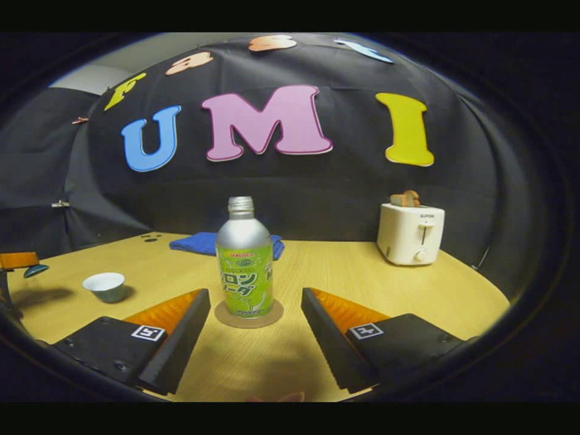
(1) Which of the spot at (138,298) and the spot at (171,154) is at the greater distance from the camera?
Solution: the spot at (171,154)
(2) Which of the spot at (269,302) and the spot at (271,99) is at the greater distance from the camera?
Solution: the spot at (271,99)
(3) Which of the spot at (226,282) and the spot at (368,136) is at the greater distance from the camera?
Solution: the spot at (368,136)
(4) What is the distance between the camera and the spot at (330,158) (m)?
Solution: 0.481 metres
